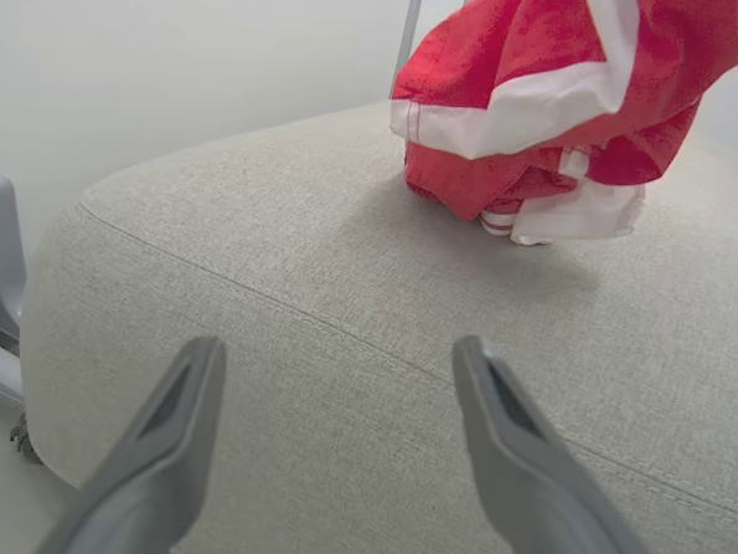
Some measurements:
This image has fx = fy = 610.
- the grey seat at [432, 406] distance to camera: 0.305 m
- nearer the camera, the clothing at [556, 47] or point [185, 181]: The clothing at [556, 47]
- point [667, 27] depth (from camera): 0.241 m
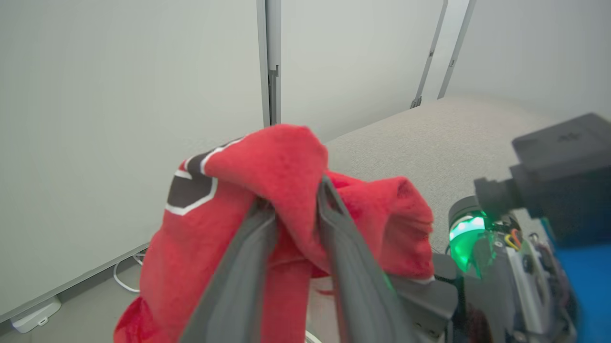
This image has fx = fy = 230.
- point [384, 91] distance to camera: 1.200 m
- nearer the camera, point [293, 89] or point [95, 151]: Point [95, 151]
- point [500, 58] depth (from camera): 1.069 m
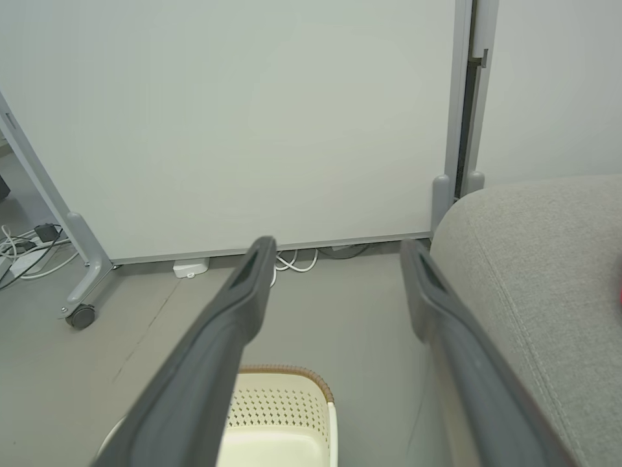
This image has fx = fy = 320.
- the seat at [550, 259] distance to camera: 0.295 m
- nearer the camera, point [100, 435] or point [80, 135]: Point [100, 435]
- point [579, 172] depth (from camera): 0.684 m
